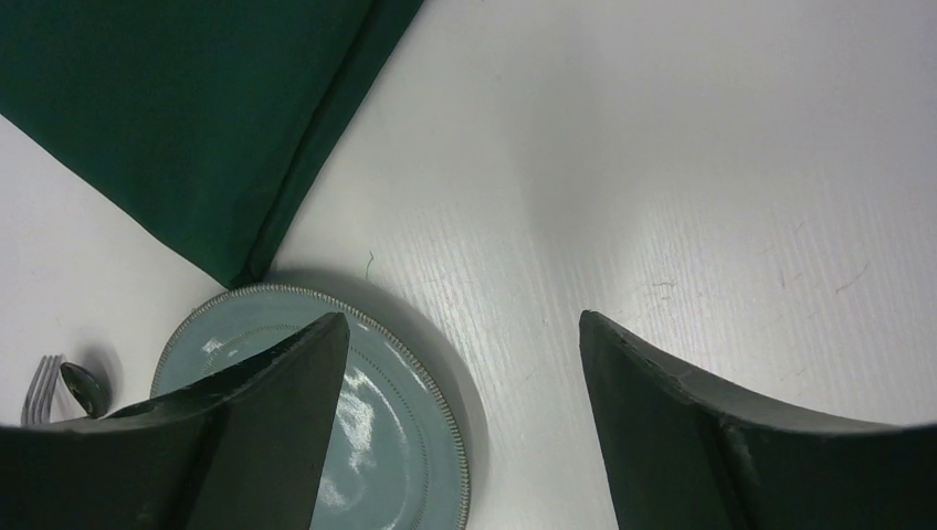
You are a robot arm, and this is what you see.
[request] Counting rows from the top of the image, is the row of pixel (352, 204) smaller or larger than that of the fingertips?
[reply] smaller
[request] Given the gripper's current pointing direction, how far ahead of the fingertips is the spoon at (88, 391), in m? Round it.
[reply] 0.06m
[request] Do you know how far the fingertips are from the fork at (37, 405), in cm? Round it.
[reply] 38cm
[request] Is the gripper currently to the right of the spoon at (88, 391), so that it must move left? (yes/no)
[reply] yes
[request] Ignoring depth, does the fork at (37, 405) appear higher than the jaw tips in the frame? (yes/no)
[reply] no
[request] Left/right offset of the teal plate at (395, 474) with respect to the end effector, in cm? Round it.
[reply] 4cm left
